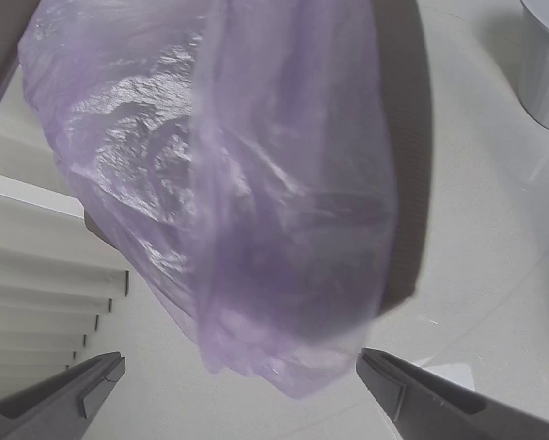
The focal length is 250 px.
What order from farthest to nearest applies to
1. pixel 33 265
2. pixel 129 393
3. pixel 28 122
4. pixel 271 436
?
pixel 129 393 → pixel 33 265 → pixel 271 436 → pixel 28 122

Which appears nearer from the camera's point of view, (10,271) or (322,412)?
(322,412)

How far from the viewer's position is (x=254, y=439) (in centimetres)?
49.3

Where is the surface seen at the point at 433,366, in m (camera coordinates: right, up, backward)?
(0.298, -0.255, -0.381)

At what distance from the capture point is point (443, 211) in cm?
45.1

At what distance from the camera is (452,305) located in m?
0.398

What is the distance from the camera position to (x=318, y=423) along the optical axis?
0.444 m

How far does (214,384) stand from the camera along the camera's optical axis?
1.955 feet

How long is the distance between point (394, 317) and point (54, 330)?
1381 millimetres

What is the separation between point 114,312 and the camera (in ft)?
3.168

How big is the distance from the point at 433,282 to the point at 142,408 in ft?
3.360

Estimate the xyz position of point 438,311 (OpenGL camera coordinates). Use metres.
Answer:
(0.304, -0.160, -0.407)

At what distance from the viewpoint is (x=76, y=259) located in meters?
0.714

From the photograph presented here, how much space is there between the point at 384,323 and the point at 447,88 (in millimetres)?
532

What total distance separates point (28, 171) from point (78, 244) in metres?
0.328

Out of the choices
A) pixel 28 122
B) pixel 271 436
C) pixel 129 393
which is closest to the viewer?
pixel 28 122

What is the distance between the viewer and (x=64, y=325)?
879 millimetres

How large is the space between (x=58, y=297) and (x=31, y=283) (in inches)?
6.73

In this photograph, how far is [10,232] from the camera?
50.5cm

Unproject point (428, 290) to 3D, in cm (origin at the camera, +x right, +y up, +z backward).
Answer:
(28.9, -12.6, -42.8)

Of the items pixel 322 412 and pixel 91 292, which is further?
pixel 91 292

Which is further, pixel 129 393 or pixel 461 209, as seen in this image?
pixel 129 393

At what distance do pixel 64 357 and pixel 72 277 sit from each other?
77.5 cm
